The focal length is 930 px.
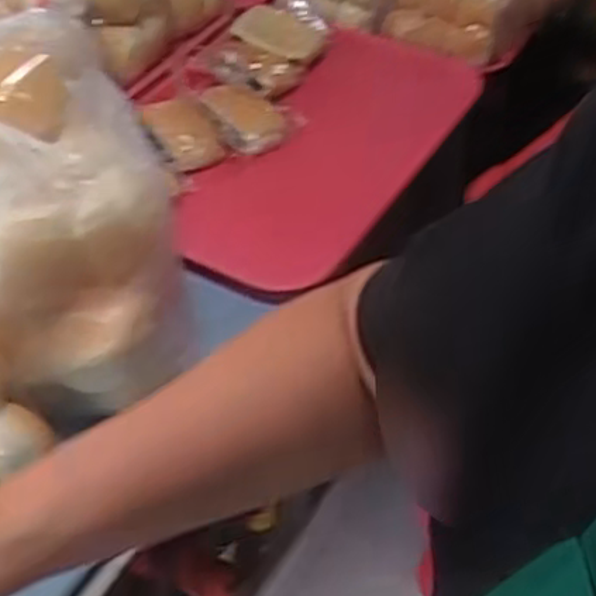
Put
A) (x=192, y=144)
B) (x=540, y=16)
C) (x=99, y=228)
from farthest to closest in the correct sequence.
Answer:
1. (x=540, y=16)
2. (x=192, y=144)
3. (x=99, y=228)

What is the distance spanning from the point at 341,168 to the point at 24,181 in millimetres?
438

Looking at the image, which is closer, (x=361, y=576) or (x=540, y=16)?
(x=540, y=16)

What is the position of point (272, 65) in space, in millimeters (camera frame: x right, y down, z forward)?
(-28, -257, 1017)

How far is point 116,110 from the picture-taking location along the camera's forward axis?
68.8 cm

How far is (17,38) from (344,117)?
36.9 cm

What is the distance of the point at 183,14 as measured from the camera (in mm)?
1071

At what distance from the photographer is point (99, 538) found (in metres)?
0.366

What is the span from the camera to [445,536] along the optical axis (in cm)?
35.8

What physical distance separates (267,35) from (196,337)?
47.2 centimetres

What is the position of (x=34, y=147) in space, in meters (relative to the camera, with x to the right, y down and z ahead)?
(-0.180, -0.103, 0.625)

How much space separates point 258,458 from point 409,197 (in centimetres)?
54.0

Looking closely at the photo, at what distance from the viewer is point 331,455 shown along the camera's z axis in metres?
0.422

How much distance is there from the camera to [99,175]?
618 mm

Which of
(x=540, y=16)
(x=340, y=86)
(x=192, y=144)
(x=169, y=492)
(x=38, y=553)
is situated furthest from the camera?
(x=540, y=16)

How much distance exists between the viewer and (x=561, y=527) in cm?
34.9

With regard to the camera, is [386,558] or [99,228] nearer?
[99,228]

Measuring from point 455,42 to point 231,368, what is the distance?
0.738m

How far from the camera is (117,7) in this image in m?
0.978

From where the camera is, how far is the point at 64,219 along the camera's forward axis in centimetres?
61.2

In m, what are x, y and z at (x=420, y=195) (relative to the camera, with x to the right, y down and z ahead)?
(0.120, -0.101, 0.915)

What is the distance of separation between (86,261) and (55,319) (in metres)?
0.047

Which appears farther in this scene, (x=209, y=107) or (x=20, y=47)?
(x=209, y=107)
